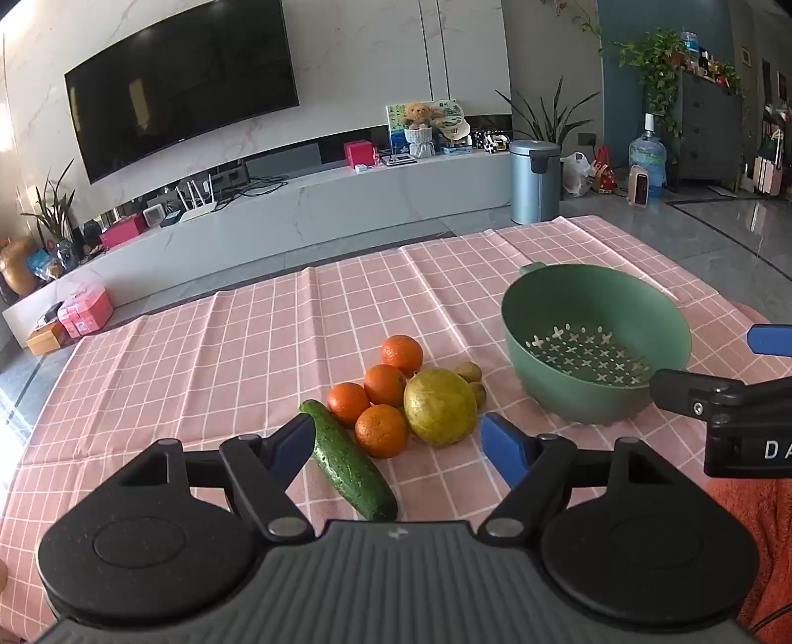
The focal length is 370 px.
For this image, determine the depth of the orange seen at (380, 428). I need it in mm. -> 303 millimetres
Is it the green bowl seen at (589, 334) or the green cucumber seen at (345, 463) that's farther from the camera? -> the green bowl
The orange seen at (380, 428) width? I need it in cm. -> 4.6 centimetres
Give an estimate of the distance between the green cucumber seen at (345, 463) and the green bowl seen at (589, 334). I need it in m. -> 0.318 metres
